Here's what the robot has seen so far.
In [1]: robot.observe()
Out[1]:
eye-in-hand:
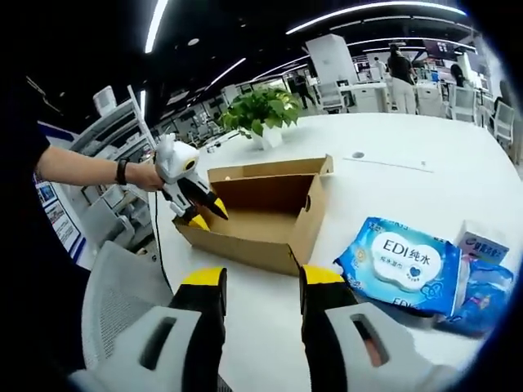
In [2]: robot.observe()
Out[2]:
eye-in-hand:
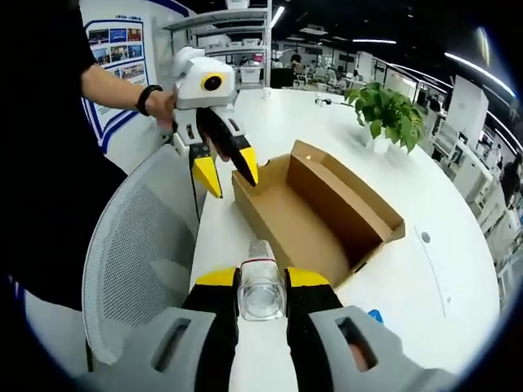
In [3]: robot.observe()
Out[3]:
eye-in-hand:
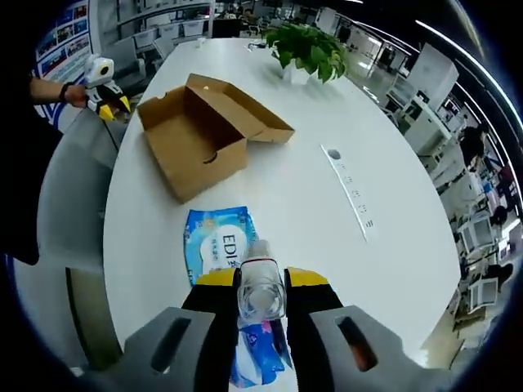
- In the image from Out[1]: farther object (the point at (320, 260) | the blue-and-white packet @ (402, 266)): the point at (320, 260)
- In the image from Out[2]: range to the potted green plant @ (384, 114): 46.3 cm
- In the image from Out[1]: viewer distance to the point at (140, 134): 282.1 cm
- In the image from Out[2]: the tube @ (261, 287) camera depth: 8.3 cm
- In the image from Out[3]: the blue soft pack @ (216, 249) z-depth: 24.8 cm
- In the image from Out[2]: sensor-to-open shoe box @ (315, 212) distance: 39.0 cm
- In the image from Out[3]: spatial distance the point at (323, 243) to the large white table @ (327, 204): 9.0 cm
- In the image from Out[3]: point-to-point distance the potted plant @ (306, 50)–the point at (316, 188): 52.7 cm
